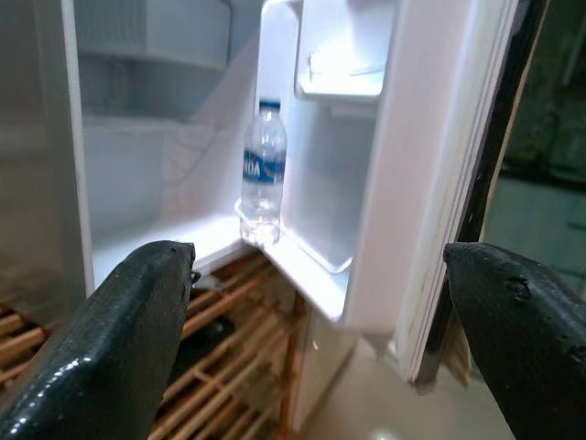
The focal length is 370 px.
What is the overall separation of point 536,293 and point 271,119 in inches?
18.37

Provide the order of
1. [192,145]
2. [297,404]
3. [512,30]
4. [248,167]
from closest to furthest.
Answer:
[512,30] < [248,167] < [192,145] < [297,404]

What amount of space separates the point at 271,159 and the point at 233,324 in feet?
1.014

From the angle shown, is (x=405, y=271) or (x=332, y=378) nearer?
(x=405, y=271)

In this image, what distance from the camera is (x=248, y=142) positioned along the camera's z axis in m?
0.517

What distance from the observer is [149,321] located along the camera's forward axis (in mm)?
69

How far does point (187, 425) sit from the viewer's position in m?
0.568

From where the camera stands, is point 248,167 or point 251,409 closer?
point 248,167

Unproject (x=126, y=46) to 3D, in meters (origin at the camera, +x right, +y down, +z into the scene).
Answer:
(-0.231, -0.241, 0.523)

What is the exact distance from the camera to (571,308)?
0.209 ft

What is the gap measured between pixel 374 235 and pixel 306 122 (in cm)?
28.1

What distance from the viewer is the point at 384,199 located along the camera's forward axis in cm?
32.0

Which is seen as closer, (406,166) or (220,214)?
(406,166)

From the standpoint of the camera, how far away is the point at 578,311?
0.209 ft

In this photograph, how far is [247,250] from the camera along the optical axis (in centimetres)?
61.9

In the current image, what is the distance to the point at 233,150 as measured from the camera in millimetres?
687

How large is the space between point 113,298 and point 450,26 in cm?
31.6

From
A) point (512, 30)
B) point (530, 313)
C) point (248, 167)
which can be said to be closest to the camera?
point (530, 313)

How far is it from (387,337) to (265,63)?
45.3 centimetres

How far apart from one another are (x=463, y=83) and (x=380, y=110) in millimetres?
72

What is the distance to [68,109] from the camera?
321 millimetres

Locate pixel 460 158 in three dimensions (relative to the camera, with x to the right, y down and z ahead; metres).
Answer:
(0.145, -0.049, 0.311)

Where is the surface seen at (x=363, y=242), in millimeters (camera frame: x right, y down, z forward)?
(65, 24, 330)
